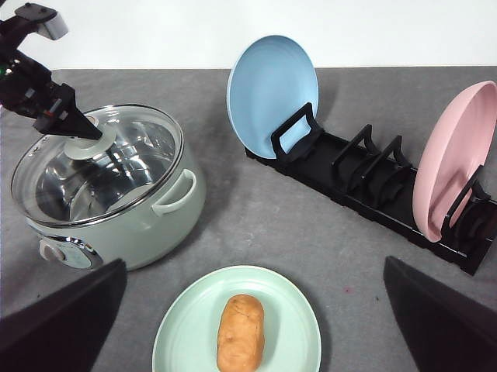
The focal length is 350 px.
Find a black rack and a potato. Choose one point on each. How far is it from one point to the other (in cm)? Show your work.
Black rack: pixel (352, 180), depth ≈ 55.5 cm
Potato: pixel (241, 335), depth ≈ 38.9 cm
Offset across the image ≈ 24.3 cm
Depth offset = 55.5 − 38.9 = 16.6 cm
Straight-line distance = √(offset across the image² + depth offset²) = √(24.3² + 16.6²) = 29.4 cm
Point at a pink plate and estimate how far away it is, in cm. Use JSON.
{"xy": [458, 146], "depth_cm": 46.6}
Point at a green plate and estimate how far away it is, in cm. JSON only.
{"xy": [185, 345], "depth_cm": 43.7}
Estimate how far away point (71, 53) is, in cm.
97.8
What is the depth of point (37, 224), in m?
0.449
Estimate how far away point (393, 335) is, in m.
0.415
